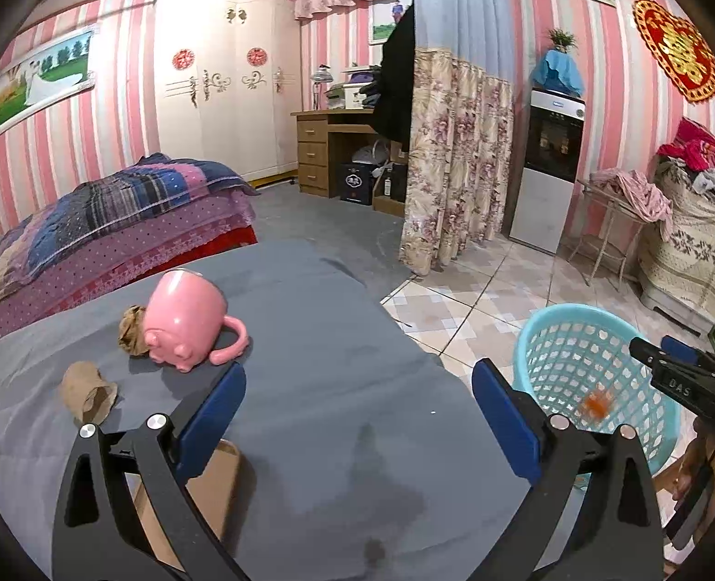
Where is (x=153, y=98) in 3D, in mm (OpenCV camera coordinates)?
(-1708, -1591, 1480)

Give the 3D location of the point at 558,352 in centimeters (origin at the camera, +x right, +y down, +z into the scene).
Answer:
(28.2, 8.9, 31.9)

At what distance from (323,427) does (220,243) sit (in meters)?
1.133

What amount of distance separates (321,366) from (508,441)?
0.600ft

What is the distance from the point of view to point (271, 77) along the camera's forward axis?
6.939 ft

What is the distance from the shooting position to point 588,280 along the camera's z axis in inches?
49.13

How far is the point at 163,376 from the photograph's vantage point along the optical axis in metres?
0.212

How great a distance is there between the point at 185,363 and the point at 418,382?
202 mm

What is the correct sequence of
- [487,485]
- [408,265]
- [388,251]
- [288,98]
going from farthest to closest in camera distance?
1. [288,98]
2. [388,251]
3. [408,265]
4. [487,485]

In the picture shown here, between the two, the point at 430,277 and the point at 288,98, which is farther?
the point at 288,98

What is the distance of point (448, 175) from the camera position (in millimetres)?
1003

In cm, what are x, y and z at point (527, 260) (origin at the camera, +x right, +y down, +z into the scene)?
(98.3, -16.6, 142.0)

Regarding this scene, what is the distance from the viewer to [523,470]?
2.36 inches

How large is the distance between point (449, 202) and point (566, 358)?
0.898m

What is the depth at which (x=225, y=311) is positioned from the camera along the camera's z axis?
0.845 feet

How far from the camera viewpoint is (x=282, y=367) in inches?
9.20

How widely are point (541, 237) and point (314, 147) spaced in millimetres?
1811

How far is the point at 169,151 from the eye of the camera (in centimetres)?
174.8

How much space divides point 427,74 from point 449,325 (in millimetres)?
908

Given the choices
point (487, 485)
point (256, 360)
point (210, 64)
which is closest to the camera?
point (487, 485)

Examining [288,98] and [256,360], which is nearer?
[256,360]

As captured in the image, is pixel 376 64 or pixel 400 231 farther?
pixel 376 64

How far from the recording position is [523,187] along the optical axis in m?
1.422
